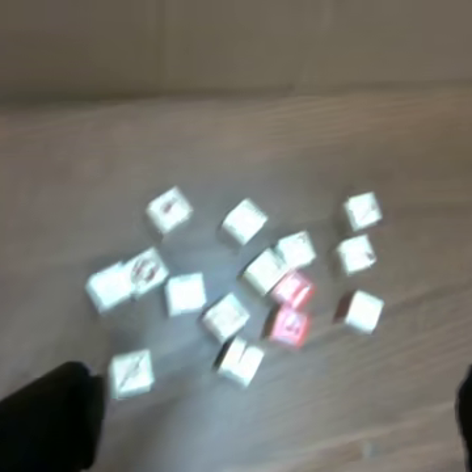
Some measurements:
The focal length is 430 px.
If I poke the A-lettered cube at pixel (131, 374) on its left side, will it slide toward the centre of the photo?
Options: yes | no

yes

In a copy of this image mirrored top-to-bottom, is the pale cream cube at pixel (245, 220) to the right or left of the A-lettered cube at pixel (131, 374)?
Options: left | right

right

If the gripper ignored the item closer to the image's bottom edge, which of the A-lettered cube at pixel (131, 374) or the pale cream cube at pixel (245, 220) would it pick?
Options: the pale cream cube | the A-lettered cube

the pale cream cube

